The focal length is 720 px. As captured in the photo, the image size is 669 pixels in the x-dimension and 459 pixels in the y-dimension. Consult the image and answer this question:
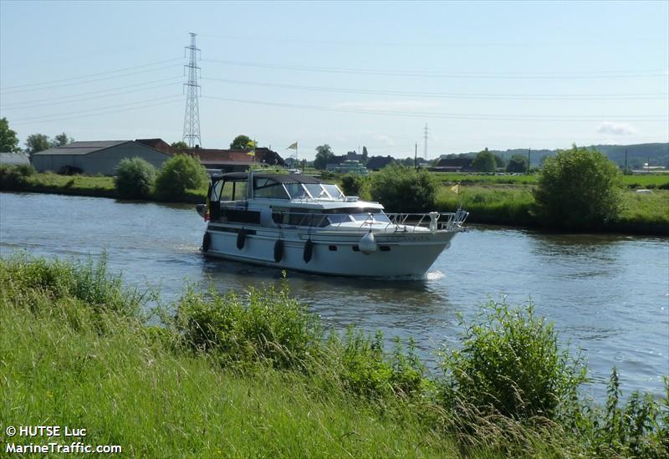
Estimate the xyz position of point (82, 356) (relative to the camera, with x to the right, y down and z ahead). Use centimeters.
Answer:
(-281, 141, 799)

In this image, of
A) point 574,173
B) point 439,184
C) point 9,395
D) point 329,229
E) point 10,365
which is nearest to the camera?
point 9,395

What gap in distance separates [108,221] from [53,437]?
4219 centimetres

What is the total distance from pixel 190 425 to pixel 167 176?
65352 mm

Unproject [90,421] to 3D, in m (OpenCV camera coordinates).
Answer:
(-2.06, 1.63, 6.08)

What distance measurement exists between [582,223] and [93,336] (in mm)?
40829

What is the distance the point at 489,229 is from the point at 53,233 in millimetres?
26288

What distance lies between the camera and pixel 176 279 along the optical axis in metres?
24.0

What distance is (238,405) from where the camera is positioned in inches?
273

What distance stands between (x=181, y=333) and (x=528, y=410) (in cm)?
529

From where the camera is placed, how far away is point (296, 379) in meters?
8.52

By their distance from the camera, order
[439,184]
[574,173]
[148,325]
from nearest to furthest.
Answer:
1. [148,325]
2. [574,173]
3. [439,184]

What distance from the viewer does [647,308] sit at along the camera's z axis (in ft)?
69.1

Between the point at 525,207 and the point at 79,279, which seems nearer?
the point at 79,279

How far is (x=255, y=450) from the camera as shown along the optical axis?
19.1ft

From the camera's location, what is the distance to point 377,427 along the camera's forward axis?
22.5 ft

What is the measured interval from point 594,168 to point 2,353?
1750 inches

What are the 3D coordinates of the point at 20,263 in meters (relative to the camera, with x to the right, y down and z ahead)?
(-6.75, 0.74, 15.44)

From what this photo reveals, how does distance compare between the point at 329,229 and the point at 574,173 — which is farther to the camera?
the point at 574,173

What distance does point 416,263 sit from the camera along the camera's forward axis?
25109 mm

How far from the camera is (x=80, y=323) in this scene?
1070 cm

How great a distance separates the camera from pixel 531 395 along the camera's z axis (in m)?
8.03

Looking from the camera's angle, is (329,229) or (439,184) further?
(439,184)
